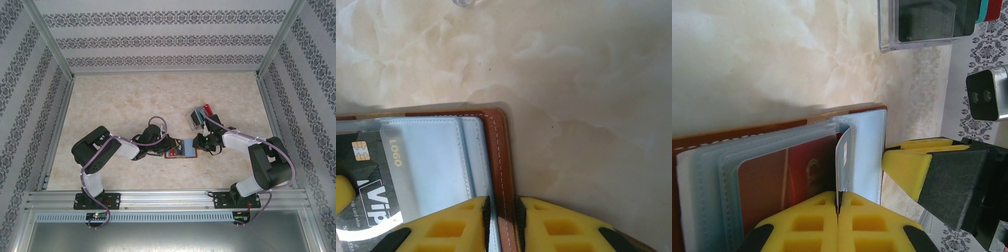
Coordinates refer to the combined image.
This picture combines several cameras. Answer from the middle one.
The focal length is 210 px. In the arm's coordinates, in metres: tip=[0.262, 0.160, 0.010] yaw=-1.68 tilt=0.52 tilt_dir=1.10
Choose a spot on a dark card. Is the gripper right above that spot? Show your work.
Dark card: pixel (360, 173)
Spot straight below the gripper: (505, 206)
Gap right in the image ≈ -0.088 m
Gap up in the image ≈ 0.002 m
Image right, in the arm's axes = (cos(yaw), sin(yaw)) = (cos(-1.68), sin(-1.68)) = (-0.109, -0.994)
Image up, in the arm's axes = (-sin(yaw), cos(yaw)) = (0.994, -0.109)
Move = gap right × image right + gap up × image up = -0.088 × (-0.109, -0.994) + 0.002 × (0.994, -0.109) = (0.012, 0.087) m
New position = tip + move = (0.262, 0.160) + (0.012, 0.087) = (0.274, 0.247) m
Distance to move = √(0.012² + 0.087²) = 0.088 m
Lined up (within 0.02 m)? 0.088 ≥ 0.02, so no
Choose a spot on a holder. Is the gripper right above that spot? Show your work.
Holder: pixel (498, 141)
Spot straight below the gripper: (505, 206)
Gap right in the image ≈ -0.003 m
Gap up in the image ≈ 0.031 m
Image right, in the arm's axes = (cos(yaw), sin(yaw)) = (cos(-1.68), sin(-1.68)) = (-0.109, -0.994)
Image up, in the arm's axes = (-sin(yaw), cos(yaw)) = (0.994, -0.109)
Move = gap right × image right + gap up × image up = -0.003 × (-0.109, -0.994) + 0.031 × (0.994, -0.109) = (0.031, 0.000) m
New position = tip + move = (0.262, 0.160) + (0.031, 0.000) = (0.293, 0.160) m
Distance to move = √(0.031² + 0.000²) = 0.031 m
Lined up (within 0.02 m)? 0.031 ≥ 0.02, so no
